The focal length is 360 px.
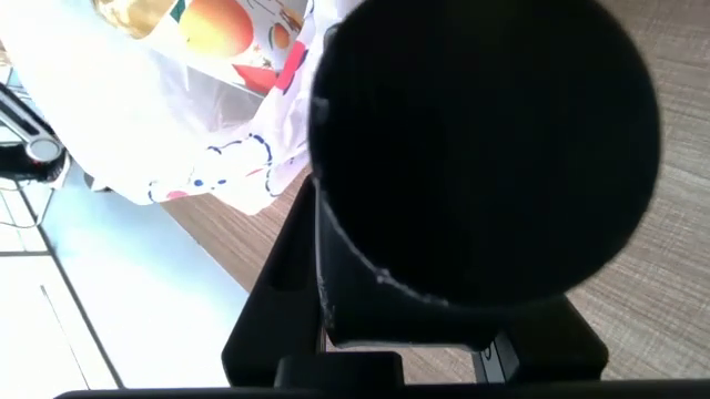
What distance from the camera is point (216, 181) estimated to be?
22.7 cm

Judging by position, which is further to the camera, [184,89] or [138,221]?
[138,221]

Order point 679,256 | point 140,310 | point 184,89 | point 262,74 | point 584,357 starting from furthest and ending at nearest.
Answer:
point 140,310
point 184,89
point 262,74
point 679,256
point 584,357

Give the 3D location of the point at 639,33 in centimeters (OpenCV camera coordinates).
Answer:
(14.0, -8.1, 17.8)

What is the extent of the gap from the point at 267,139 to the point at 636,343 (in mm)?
205

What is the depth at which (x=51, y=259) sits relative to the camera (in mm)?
2184

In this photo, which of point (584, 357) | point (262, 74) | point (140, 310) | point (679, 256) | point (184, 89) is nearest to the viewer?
point (584, 357)

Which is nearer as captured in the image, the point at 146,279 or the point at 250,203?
the point at 250,203

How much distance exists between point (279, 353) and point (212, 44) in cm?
19.9

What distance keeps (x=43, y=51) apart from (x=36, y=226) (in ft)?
9.275

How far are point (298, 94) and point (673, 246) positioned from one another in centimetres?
19.0

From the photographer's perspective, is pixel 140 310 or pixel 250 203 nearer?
pixel 250 203

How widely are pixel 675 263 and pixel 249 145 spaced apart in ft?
0.707

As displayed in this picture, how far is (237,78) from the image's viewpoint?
24.4 centimetres

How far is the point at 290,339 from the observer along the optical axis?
0.074 m

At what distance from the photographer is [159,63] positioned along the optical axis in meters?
0.306

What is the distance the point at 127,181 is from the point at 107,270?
1.993m

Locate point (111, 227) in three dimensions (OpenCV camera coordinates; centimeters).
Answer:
(-128.3, 15.5, 190.2)

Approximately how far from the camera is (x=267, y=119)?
0.203m

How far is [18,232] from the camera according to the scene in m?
2.250

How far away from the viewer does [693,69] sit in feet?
0.540

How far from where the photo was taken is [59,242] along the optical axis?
7.419 feet

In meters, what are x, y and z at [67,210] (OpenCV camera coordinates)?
(-1.819, 0.073, 2.276)
